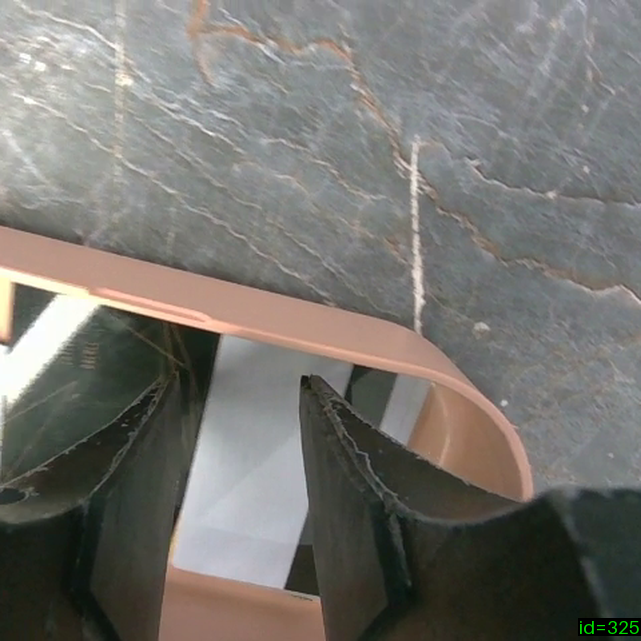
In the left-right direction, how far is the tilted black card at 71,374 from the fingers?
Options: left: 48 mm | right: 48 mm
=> left: 48 mm
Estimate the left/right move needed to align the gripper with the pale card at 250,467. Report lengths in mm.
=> right: 3 mm
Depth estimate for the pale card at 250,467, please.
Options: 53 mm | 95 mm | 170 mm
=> 170 mm
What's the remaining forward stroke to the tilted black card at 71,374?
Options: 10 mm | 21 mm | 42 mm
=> 10 mm
